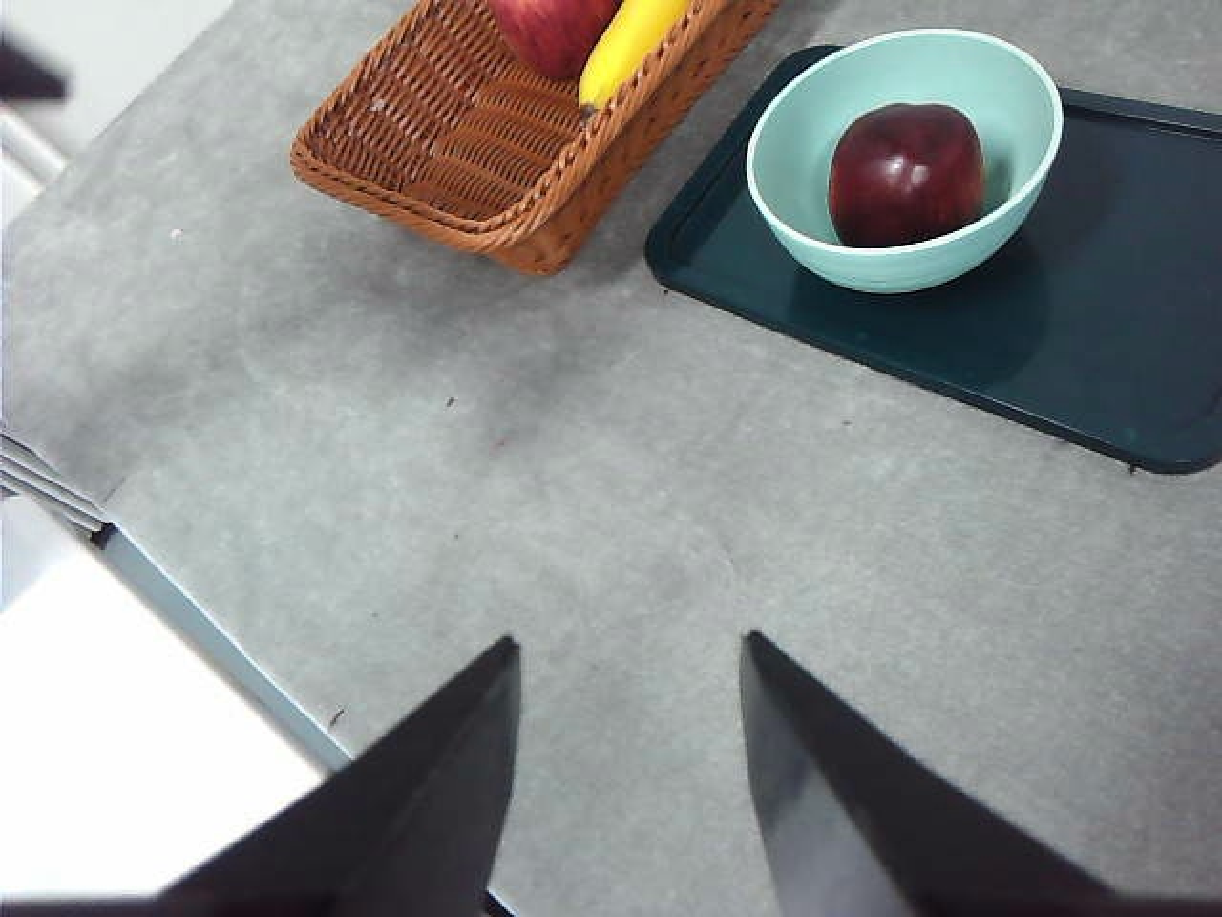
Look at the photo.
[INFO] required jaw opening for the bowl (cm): 11.9
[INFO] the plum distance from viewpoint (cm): 33.3
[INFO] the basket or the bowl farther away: basket
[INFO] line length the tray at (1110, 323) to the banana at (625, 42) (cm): 26.6
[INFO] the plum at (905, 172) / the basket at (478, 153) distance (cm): 27.0
